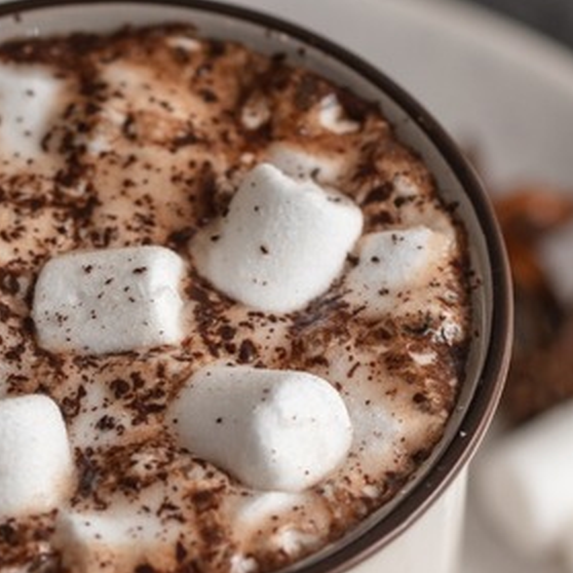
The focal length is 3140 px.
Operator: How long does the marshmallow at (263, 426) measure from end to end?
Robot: About 1.8 cm, I think.
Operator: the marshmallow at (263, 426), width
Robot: I'd put it at 1.2 cm.
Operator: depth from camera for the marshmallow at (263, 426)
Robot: It's roughly 30.8 cm from the lens.
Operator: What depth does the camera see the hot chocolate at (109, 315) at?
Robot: 32.2 cm, roughly.
